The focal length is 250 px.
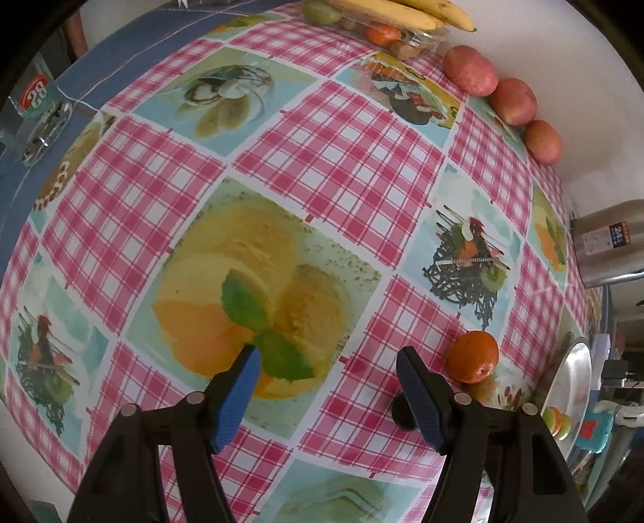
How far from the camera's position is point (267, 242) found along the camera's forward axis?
13.4 centimetres

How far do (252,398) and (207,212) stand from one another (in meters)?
0.108

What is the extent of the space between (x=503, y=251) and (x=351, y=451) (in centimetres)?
20.6

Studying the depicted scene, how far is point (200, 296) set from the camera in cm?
12.2

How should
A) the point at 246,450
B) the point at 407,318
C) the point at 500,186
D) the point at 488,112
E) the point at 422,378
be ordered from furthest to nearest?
the point at 488,112 > the point at 500,186 > the point at 407,318 > the point at 246,450 > the point at 422,378

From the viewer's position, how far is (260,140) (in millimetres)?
140

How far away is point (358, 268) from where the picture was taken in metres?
0.146

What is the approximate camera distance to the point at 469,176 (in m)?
0.182

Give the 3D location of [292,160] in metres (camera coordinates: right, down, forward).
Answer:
(-0.022, -0.079, 0.144)

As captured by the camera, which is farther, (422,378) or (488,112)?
(488,112)

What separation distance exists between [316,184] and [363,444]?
168 mm

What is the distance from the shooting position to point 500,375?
0.550 feet

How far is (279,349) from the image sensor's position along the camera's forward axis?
0.424ft

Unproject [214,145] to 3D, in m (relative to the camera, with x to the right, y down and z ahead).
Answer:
(-0.074, -0.091, 0.132)

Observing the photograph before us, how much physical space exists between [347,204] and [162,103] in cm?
17.4

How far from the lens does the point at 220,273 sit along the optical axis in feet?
0.414

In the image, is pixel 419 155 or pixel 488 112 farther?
pixel 488 112

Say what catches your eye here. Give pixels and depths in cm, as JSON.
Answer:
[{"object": "small dark fruit", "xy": [402, 410], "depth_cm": 12.8}]
